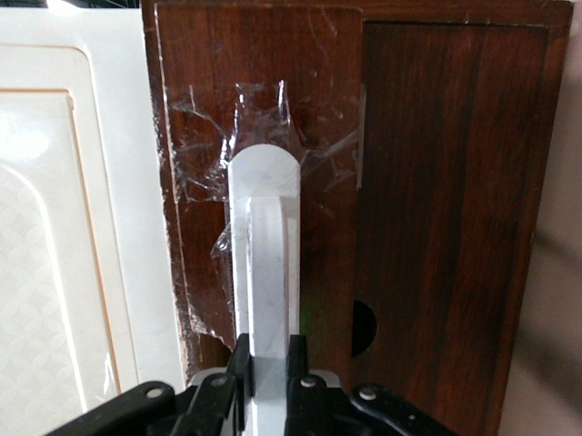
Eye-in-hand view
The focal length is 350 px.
**Between the point at [395, 144] and the white bar handle at [264, 263], what's the distance (centimetres)? Use a full sentence.**
As the crow flies, the point at [395, 144] to the white bar handle at [264, 263] is 9.8 centimetres.

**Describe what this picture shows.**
A black gripper is at a white handle on a dark reddish-brown wooden panel with clear tape on it, next to a cream-coloured panel on the left.

**Q: distance between the point at [356, 110] and the point at [485, 360] (centimetres)? Use a full sentence.**
The 3D distance between the point at [356, 110] and the point at [485, 360] comes to 18.6 centimetres.

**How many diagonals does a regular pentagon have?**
Five diagonals.

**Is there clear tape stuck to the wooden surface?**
Yes, there is.

**checking depth order, the point at [451, 114] or the point at [356, 110] nearer the camera? Use a full sentence.**
Comparing the point at [451, 114] with the point at [356, 110], the nearer to the camera is the point at [356, 110].

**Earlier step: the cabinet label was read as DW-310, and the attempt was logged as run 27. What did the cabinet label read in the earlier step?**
The cabinet label read DW-310.

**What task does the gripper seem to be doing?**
It seems to be grasping a handle to open or close a door or drawer.

**Estimate the distance from the camera to the white bar handle at [264, 263]. [centimetres] Use a full sentence.**
The distance between the lens and the white bar handle at [264, 263] is 12.7 centimetres.

